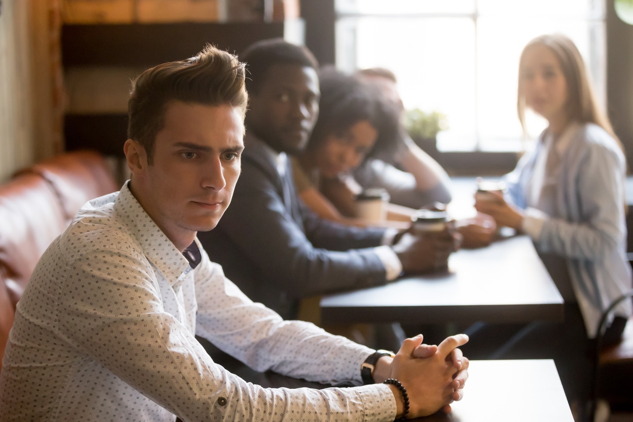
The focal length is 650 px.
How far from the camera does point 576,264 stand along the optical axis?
94.7 inches

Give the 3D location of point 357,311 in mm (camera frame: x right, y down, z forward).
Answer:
(102, 249, 1615)

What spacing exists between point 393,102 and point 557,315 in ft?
5.55

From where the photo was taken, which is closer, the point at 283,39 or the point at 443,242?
the point at 443,242

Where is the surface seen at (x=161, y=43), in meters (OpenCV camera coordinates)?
(-0.69, -0.75, 2.90)

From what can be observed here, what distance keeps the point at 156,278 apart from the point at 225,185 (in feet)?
0.66

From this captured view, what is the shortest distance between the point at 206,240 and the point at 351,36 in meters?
2.37

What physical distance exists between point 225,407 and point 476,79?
3229 mm

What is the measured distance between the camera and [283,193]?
6.46 feet

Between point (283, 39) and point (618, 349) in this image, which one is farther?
point (283, 39)

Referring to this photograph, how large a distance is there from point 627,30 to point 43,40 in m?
3.03

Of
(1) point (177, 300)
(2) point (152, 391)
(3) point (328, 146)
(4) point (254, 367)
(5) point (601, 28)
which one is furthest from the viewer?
(5) point (601, 28)

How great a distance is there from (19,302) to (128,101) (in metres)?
0.38

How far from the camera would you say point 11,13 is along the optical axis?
7.95ft

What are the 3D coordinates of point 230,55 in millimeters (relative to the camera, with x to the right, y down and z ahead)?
(-151, -271, 1137)

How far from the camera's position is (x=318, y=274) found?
5.87 ft

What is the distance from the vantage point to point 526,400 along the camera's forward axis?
3.51 feet

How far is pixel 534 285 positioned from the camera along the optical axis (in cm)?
176

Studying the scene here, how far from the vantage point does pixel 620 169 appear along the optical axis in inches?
93.2

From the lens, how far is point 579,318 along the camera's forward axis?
2.36m

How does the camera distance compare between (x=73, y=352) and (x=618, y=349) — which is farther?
(x=618, y=349)

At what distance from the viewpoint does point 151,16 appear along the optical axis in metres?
2.92

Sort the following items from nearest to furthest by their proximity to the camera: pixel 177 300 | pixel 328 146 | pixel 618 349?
pixel 177 300
pixel 618 349
pixel 328 146
